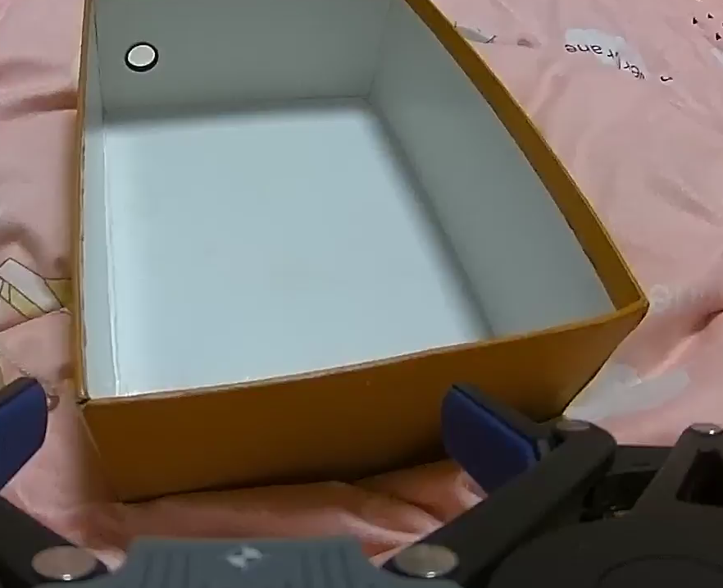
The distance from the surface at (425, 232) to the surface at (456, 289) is 4.8 cm.
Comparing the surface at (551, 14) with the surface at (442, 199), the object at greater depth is the surface at (551, 14).
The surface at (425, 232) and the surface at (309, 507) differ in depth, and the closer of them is the surface at (309, 507).
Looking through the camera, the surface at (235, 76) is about 42.7 cm away.
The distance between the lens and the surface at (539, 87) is 45.4 cm.
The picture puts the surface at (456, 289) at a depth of 38.3 cm.
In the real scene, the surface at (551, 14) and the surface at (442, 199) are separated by 45.6 cm, point to point.
